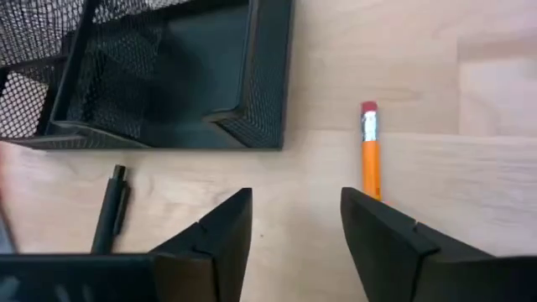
Q: Which sits nearest the claw tips: the orange pencil located at (370, 125) or the black organizer located at (132, 74)? Tell me briefly.
A: The orange pencil is nearer.
